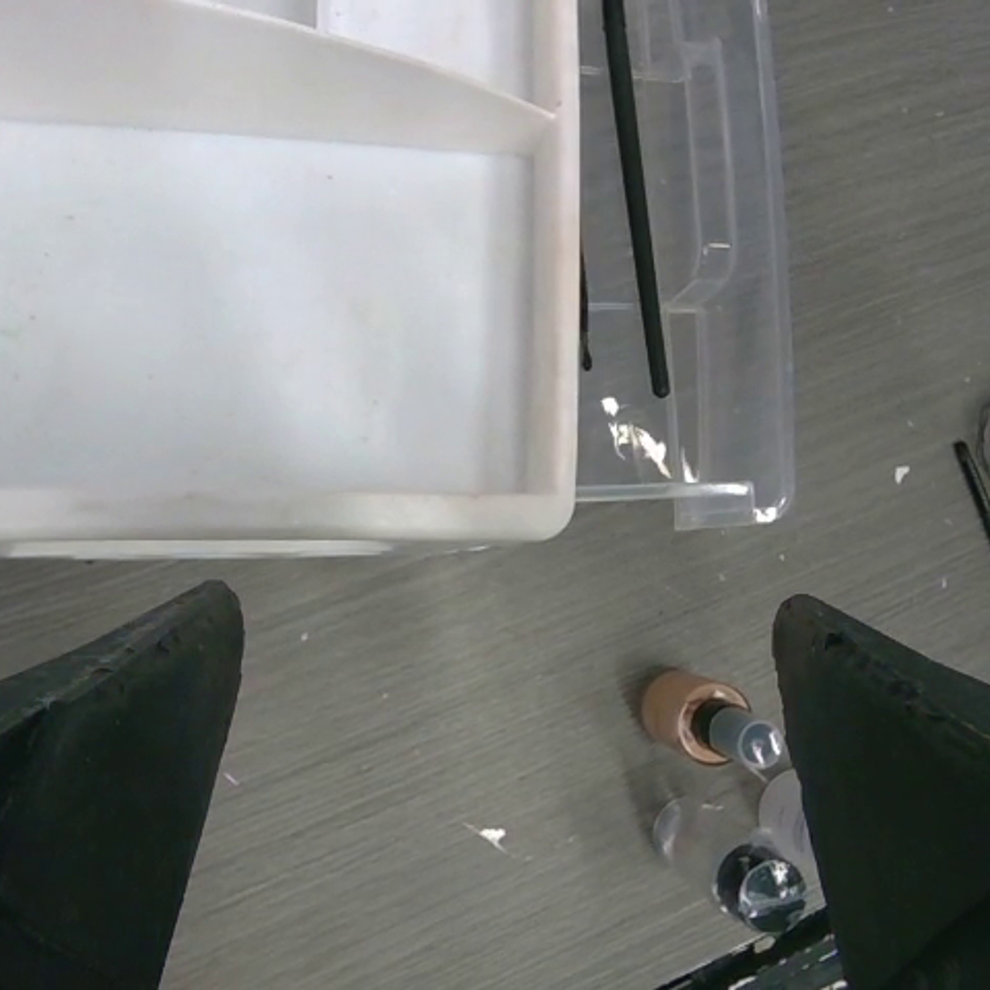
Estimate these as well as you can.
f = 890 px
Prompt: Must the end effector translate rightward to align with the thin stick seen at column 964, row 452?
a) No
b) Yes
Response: b)

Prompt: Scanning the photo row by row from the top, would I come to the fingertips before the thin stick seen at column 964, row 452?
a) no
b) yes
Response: a)

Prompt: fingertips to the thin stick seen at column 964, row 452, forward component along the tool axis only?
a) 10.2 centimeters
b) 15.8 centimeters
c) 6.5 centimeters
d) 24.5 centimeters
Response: d)

